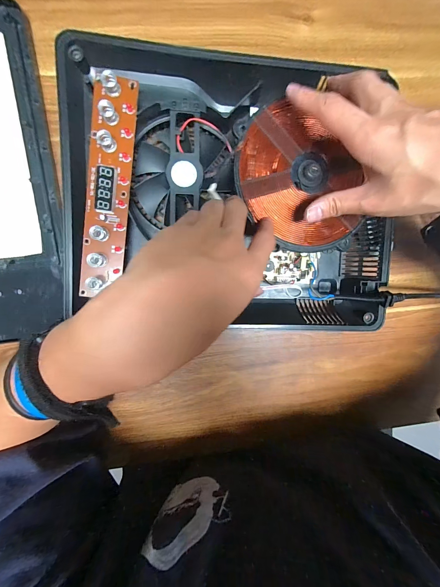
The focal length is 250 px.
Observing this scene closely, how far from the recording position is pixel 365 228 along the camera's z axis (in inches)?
11.85

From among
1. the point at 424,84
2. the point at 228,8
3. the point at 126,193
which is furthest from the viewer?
the point at 424,84

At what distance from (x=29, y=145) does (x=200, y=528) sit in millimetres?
407

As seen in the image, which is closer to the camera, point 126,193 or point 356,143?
point 356,143

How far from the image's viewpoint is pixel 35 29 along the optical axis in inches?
10.29

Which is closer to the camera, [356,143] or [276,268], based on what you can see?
[356,143]

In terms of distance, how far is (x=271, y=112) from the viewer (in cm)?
25.1

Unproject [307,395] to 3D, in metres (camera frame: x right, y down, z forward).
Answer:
(0.120, 0.139, 0.339)

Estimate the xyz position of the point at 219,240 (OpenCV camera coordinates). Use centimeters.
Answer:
(0.0, -3.6, 16.8)

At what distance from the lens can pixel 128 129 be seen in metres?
0.240

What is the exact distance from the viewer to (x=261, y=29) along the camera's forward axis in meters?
0.289

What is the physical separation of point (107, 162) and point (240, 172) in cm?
12.9

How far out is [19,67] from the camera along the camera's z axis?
0.856ft

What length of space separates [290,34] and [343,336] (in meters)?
0.375

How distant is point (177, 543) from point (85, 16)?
519 millimetres

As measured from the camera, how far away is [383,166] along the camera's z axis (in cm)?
18.9

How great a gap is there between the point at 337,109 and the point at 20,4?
13.43 inches

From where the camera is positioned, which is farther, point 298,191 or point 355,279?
point 355,279

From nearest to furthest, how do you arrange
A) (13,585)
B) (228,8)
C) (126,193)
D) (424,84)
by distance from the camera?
(13,585), (126,193), (228,8), (424,84)

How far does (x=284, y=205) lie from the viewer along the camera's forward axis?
261 millimetres

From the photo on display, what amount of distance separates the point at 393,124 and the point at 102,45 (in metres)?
0.272

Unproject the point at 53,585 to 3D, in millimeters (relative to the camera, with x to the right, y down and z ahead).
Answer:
(-113, 198, 169)

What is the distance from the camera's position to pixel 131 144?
0.796 feet
